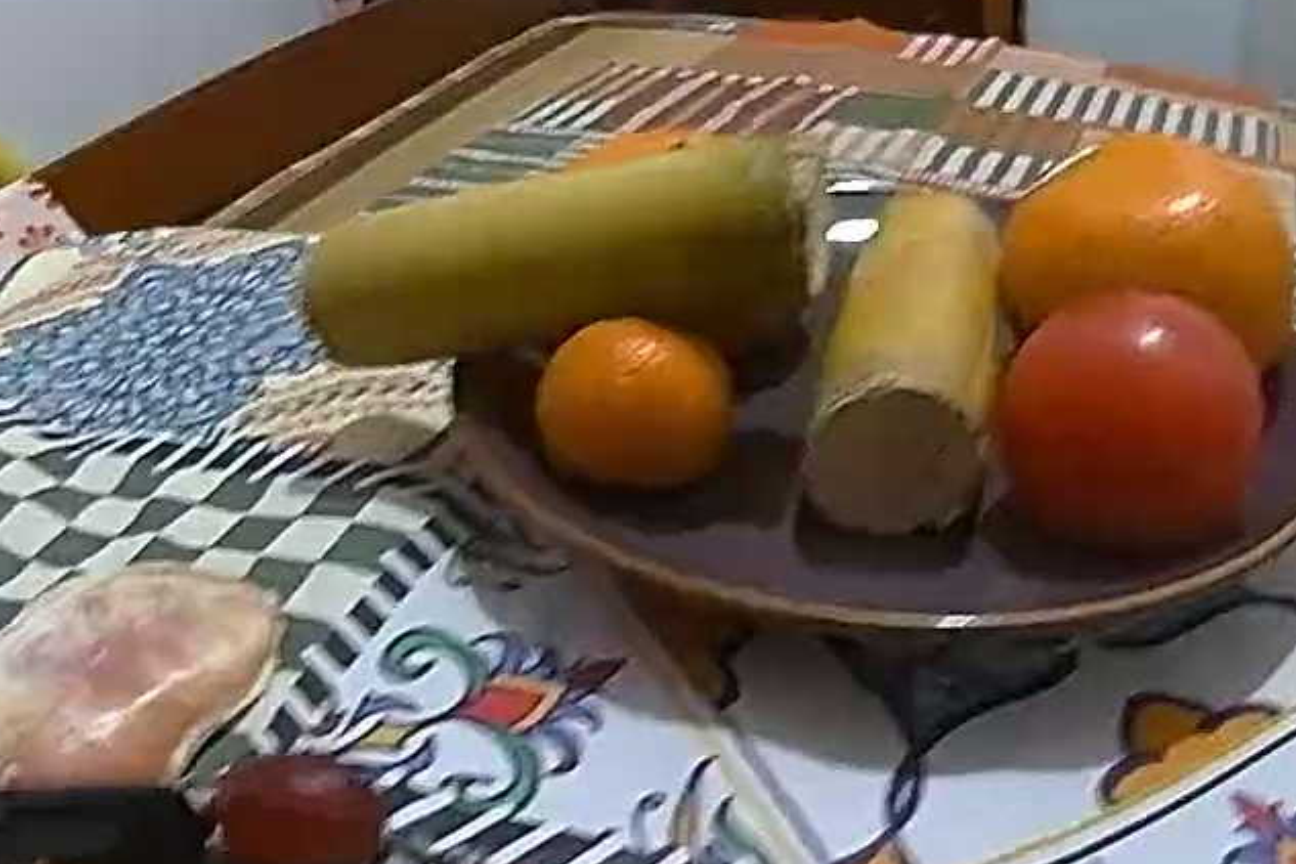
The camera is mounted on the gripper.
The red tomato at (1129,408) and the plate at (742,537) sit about 0.077 metres from each other.
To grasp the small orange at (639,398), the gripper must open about 0.037 metres.
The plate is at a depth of 0.239 metres.
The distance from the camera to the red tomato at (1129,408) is 0.201 metres.
